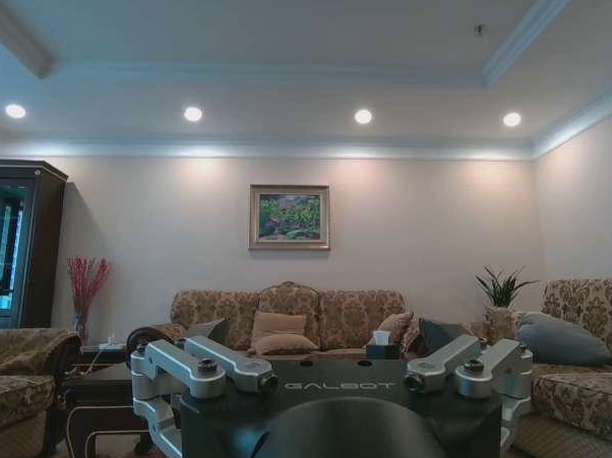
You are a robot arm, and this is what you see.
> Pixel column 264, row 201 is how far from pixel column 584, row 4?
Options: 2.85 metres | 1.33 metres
2.85 metres
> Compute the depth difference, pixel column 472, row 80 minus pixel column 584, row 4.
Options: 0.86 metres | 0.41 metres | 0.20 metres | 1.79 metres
0.86 metres
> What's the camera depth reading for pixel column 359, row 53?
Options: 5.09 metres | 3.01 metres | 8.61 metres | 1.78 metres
3.01 metres
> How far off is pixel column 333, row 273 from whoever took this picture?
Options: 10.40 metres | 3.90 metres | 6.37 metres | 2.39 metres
3.90 metres
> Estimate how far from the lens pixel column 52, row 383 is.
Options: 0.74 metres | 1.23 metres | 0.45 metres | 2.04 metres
2.04 metres
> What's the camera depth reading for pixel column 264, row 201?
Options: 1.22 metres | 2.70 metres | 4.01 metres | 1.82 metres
4.01 metres
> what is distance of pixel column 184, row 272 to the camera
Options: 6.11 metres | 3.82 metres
3.82 metres
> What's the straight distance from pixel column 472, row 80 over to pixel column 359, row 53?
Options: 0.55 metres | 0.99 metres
0.99 metres
